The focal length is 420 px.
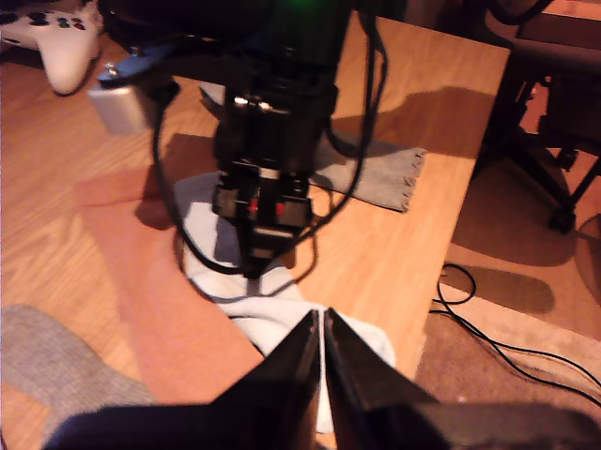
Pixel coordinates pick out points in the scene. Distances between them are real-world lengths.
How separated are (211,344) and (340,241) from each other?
0.441ft

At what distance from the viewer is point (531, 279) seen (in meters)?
1.285

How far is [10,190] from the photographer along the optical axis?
1.160ft

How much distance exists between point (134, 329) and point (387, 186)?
234mm

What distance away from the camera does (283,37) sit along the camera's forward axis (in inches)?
7.95

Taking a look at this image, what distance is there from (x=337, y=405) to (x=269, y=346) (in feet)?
0.566

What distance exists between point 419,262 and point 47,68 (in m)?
0.407

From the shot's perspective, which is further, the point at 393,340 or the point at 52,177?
the point at 52,177

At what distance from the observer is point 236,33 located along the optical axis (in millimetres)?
205

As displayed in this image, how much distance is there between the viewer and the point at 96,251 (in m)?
0.320

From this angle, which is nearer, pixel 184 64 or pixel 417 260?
pixel 184 64

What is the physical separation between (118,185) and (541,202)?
1516mm

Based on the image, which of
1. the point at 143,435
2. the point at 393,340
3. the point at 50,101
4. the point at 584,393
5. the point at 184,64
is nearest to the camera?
the point at 143,435

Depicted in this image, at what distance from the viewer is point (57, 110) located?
0.430 m

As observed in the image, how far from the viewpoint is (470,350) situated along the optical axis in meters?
1.100

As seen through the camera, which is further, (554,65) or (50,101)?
(554,65)

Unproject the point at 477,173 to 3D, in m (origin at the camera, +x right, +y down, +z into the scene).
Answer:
(0.609, -0.201, 1.524)

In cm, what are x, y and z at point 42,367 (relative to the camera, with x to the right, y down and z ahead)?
(-15.9, 8.3, 25.6)

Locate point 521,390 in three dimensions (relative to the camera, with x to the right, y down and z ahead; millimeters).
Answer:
(520, 389, 1034)

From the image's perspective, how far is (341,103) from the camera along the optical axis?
47.3 cm

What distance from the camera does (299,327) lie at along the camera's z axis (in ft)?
0.382

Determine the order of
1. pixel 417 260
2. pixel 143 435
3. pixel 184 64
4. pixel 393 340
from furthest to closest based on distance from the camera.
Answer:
pixel 417 260
pixel 393 340
pixel 184 64
pixel 143 435

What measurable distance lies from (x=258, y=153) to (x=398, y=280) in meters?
0.150
